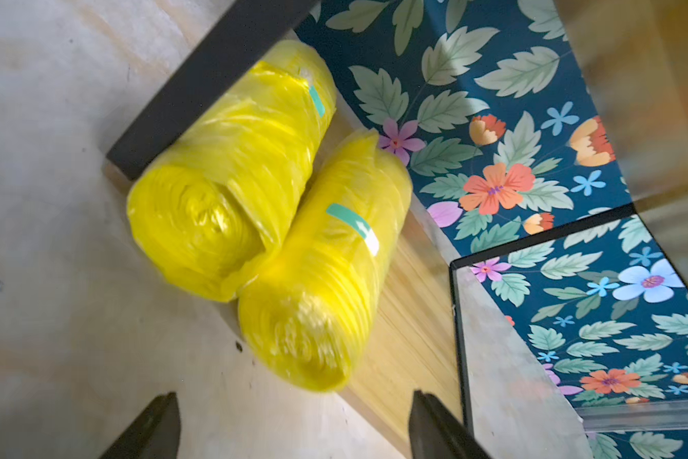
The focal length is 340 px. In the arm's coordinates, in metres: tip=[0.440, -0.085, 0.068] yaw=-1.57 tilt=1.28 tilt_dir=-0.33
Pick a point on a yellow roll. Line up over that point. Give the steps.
Yellow roll: at (309, 300)
Spot straight below the gripper: (192, 432)
Offset right in the image: about 0.004 m
Offset up in the image: about 0.032 m
Image right, in the arm's axes = (cos(yaw), sin(yaw)) = (cos(-1.57), sin(-1.57)) = (0.001, -1.000)
Image up, in the arm's axes = (-sin(yaw), cos(yaw)) = (1.000, 0.001)
Move = offset right * image right + offset up * image up = 0.004 * (0.001, -1.000) + 0.032 * (1.000, 0.001) = (0.032, -0.004) m
Goal = tip + move = (0.440, -0.085) + (0.032, -0.004) = (0.472, -0.089) m
Length of the move = sqrt(0.032^2 + (-0.004)^2) = 0.032 m
Lined up before moving (within 0.02 m)? 0.032 >= 0.02, so no
